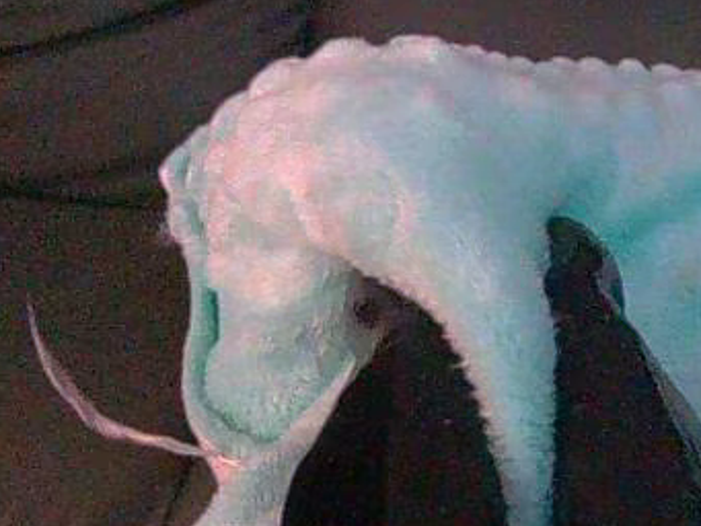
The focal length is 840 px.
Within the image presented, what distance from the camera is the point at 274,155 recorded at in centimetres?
10.1

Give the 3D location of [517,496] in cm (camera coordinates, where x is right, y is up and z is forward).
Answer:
(1.2, -1.7, 6.2)

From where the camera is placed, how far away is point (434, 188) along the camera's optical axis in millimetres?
81

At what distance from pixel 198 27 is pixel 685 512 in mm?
586

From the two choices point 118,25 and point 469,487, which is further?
point 118,25

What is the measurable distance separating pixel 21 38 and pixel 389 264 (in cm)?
56.8

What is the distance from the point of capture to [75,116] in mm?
599

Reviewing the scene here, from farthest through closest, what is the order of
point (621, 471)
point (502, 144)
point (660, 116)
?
1. point (660, 116)
2. point (502, 144)
3. point (621, 471)

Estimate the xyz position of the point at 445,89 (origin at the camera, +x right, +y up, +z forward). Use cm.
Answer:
(1.2, 2.2, 10.5)

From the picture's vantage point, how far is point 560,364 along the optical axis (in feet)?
0.223

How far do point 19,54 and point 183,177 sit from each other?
1.635ft

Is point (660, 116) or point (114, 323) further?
point (114, 323)

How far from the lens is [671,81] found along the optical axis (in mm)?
140

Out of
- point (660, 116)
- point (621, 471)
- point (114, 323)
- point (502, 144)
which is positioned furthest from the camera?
point (114, 323)

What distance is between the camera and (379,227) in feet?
0.268

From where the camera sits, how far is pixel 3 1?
22.36 inches

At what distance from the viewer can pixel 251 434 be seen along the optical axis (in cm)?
12.6

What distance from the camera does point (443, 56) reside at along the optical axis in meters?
0.117

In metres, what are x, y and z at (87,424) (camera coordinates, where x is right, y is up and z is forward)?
(-0.145, -0.089, 0.485)

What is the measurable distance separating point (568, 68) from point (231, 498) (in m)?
0.087

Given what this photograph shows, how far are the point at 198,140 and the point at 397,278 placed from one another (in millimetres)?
71

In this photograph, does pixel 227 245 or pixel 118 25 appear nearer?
pixel 227 245
